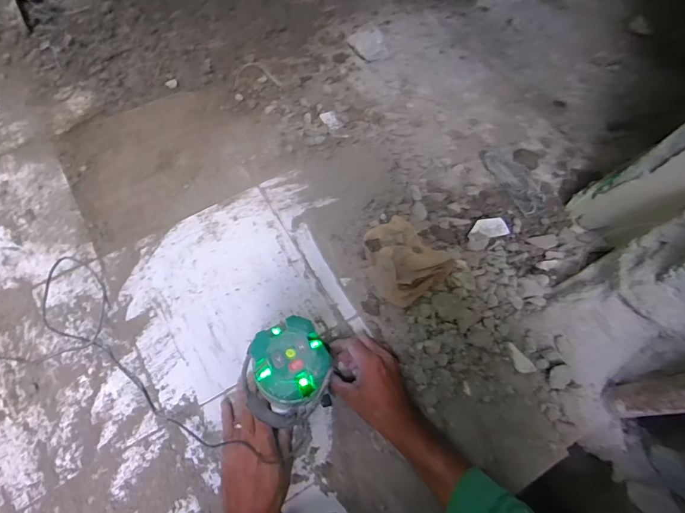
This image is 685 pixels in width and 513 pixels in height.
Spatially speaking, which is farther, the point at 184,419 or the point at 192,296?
the point at 192,296

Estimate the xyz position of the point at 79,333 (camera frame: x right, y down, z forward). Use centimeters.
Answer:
(-41.6, 12.3, 56.9)

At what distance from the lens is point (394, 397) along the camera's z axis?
0.525 meters

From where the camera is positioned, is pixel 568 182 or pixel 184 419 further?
pixel 568 182

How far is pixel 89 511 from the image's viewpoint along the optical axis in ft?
1.594

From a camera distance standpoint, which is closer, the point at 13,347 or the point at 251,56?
the point at 13,347

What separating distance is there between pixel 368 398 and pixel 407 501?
5.96 inches

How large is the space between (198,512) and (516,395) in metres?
0.486

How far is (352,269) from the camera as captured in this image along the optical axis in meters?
0.671

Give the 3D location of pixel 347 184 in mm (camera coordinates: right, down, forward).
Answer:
(5, -135, 737)

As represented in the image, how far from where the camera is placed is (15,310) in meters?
0.574

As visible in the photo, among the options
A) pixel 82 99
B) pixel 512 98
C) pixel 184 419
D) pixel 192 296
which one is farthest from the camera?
pixel 512 98

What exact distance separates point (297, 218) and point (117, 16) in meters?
0.715

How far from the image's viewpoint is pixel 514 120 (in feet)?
2.944

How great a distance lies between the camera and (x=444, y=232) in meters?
0.711

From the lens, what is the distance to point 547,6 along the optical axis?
1134 millimetres

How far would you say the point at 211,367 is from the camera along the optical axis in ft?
1.885

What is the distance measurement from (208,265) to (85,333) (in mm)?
218

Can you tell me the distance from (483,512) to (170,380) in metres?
0.442

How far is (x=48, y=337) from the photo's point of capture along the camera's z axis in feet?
1.842

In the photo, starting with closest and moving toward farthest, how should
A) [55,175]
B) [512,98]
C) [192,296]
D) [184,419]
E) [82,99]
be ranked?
[184,419] → [192,296] → [55,175] → [82,99] → [512,98]

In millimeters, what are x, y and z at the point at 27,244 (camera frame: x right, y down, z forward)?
(-553, -20, 620)

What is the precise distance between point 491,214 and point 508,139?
0.210 m
